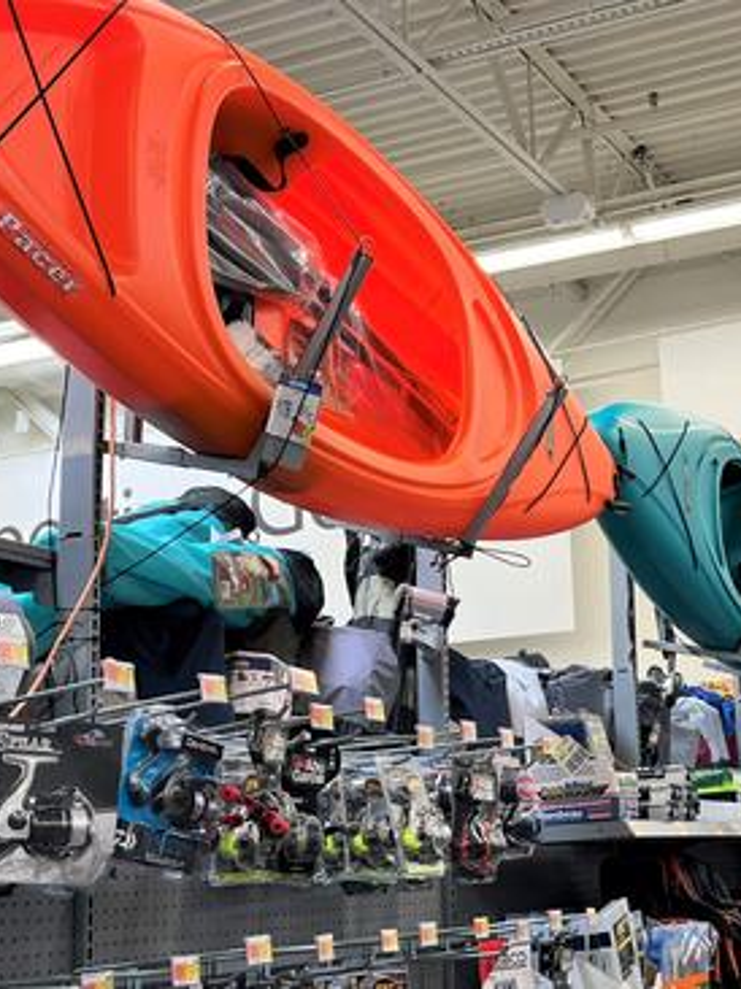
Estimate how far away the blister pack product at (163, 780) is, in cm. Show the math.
Edge pixels: (173, 709), (156, 867)
Actual size ≈ 20.4 cm
Apparent size = √((173 - 156)² + (867 - 709)²) = 159 px
Focal length ≈ 1540 px
Depth = focal length · actual size / apparent size = 1540 · 20.4 / 159 = 197.6 cm
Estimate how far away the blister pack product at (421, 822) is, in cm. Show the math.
Edge pixels: (408, 762), (428, 880)
Actual size ≈ 19.3 cm
Apparent size = √((428 - 408)² + (880 - 762)²) = 120 px
Depth = focal length · actual size / apparent size = 1540 · 19.3 / 120 = 247.7 cm
